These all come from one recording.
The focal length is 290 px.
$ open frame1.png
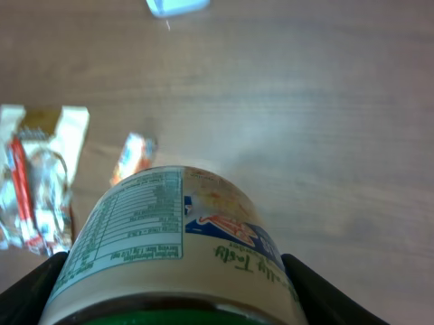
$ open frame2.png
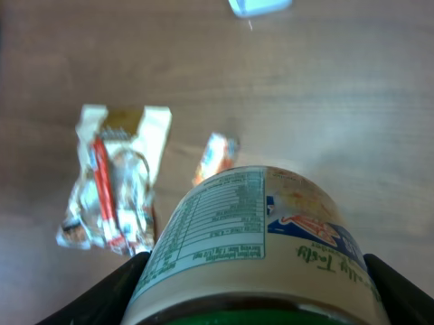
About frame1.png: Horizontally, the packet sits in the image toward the left.
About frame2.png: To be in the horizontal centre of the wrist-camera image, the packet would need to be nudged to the right.
